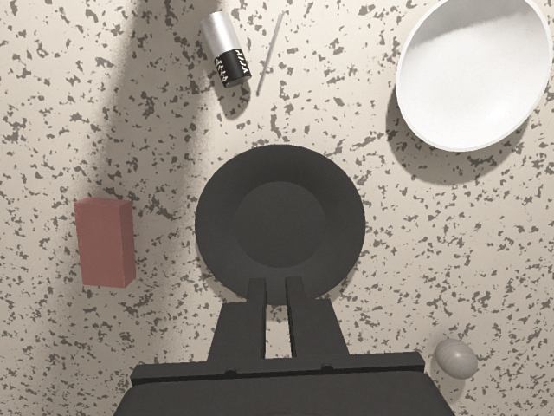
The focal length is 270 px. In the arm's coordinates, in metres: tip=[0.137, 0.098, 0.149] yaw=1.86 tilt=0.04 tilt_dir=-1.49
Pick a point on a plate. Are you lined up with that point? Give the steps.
Plate: pixel (280, 221)
Where the gripper would land: (277, 223)
Error right in the picture ≈ 0.003 m
Error up in the picture ≈ 0.002 m
Picture right, in the arm's axes = (cos(yaw), sin(yaw)) = (cos(1.86), sin(1.86)) = (-0.285, 0.958)
Picture up, in the arm's axes = (-sin(yaw), cos(yaw)) = (-0.958, -0.285)
Move = error right × picture right + error up × picture up = 0.003 × (-0.285, 0.958) + 0.002 × (-0.958, -0.285) = (-0.003, 0.002) m
Goal = tip + move = (0.137, 0.098) + (-0.003, 0.002) = (0.134, 0.100) m
Length of the move = √((-0.003)² + 0.002²) = 0.004 m
Lined up (within 0.02 m)? 0.004 < 0.02, so yes
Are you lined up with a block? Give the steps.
Block: pixel (106, 241)
Where the gripper would land: (277, 223)
Error right in the picture ≈ -0.168 m
Error up in the picture ≈ -0.006 m
Picture right, in the arm's axes = (cos(yaw), sin(yaw)) = (cos(1.86), sin(1.86)) = (-0.285, 0.958)
Picture up, in the arm's axes = (-sin(yaw), cos(yaw)) = (-0.958, -0.285)
Move = error right × picture right + error up × picture up = -0.168 × (-0.285, 0.958) + (-0.006) × (-0.958, -0.285) = (0.054, -0.159) m
Goal = tip + move = (0.137, 0.098) + (0.054, -0.159) = (0.191, -0.061) m
Length of the move = √(0.054² + (-0.159)²) = 0.168 m
Lined up (within 0.02 m)? 0.168 ≥ 0.02, so no
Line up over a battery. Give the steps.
Battery: pixel (225, 48)
Where the gripper would land: (277, 223)
Error right in the picture ≈ -0.036 m
Error up in the picture ≈ 0.156 m
Picture right, in the arm's axes = (cos(yaw), sin(yaw)) = (cos(1.86), sin(1.86)) = (-0.285, 0.958)
Picture up, in the arm's axes = (-sin(yaw), cos(yaw)) = (-0.958, -0.285)
Move = error right × picture right + error up × picture up = -0.036 × (-0.285, 0.958) + 0.156 × (-0.958, -0.285) = (-0.139, -0.079) m
Goal = tip + move = (0.137, 0.098) + (-0.139, -0.079) = (-0.002, 0.019) m
Length of the move = √((-0.139)² + (-0.079)²) = 0.160 m
Already lined up (within 0.02 m)? 0.160 ≥ 0.02, so no
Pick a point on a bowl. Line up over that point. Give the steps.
Bowl: pixel (473, 71)
Where the gripper would land: (277, 223)
Error right in the picture ≈ 0.177 m
Error up in the picture ≈ 0.136 m
Picture right, in the arm's axes = (cos(yaw), sin(yaw)) = (cos(1.86), sin(1.86)) = (-0.285, 0.958)
Picture up, in the arm's axes = (-sin(yaw), cos(yaw)) = (-0.958, -0.285)
Move = error right × picture right + error up × picture up = 0.177 × (-0.285, 0.958) + 0.136 × (-0.958, -0.285) = (-0.181, 0.131) m
Goal = tip + move = (0.137, 0.098) + (-0.181, 0.131) = (-0.044, 0.229) m
Length of the move = √((-0.181)² + 0.131²) = 0.223 m
Already lined up (within 0.02 m)? 0.223 ≥ 0.02, so no
